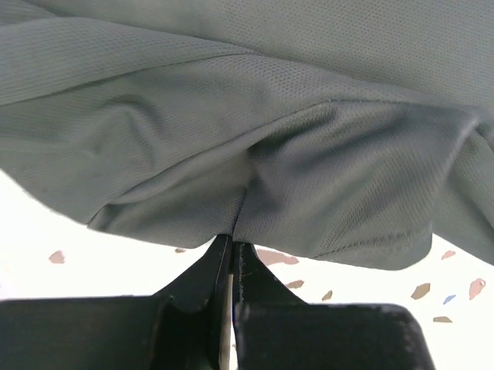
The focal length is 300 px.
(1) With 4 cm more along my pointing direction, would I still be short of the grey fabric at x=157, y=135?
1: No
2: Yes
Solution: 1
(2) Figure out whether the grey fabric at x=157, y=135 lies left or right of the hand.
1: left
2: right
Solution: 1
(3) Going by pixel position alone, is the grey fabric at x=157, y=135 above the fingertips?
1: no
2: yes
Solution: 2
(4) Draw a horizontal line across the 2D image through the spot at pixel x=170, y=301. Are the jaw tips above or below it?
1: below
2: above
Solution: 2
